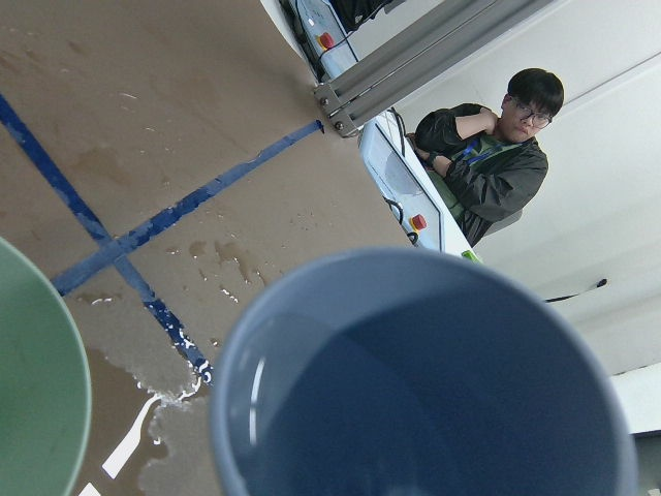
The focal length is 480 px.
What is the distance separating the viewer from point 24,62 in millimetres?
253

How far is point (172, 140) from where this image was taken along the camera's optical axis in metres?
0.326

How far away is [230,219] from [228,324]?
0.083 m

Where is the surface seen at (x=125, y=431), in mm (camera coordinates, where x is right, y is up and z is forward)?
(-92, -82, 213)

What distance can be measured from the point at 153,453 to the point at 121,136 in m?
0.181

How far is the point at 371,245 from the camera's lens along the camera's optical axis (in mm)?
524

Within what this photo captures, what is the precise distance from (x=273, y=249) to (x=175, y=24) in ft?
0.668

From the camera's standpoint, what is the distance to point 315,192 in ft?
1.534

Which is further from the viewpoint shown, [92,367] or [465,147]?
[465,147]

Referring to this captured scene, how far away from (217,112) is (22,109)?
0.164 meters

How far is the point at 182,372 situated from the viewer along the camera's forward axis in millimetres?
251

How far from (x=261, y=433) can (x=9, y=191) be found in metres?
0.161

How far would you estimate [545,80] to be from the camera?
163.5 cm

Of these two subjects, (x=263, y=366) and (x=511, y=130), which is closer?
(x=263, y=366)

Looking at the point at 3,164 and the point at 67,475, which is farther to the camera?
the point at 3,164

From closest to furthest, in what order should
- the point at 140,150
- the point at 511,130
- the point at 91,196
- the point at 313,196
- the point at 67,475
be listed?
the point at 67,475 → the point at 91,196 → the point at 140,150 → the point at 313,196 → the point at 511,130

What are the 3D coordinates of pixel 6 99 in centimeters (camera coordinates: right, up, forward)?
(-16.0, 7.2, 23.5)

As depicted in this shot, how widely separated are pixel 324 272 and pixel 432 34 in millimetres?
418

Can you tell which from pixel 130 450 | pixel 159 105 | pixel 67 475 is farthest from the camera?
pixel 159 105

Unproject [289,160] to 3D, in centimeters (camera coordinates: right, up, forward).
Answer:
(-4.0, 8.1, 45.2)

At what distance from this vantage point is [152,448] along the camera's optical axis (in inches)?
8.63

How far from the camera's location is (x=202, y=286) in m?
0.289

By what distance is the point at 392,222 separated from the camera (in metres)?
0.606
